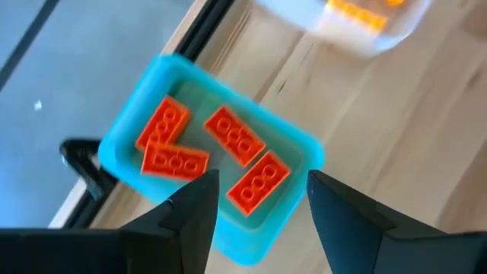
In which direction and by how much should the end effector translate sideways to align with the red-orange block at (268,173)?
right 1.3 cm
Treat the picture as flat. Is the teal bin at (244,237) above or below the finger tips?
below
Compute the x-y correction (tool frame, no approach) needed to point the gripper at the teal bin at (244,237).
left 1.1 cm / down 14.1 cm
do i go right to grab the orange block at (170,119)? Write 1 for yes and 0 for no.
0
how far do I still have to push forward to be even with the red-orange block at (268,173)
13.4 cm
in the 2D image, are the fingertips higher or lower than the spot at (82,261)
higher
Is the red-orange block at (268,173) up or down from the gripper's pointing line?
down
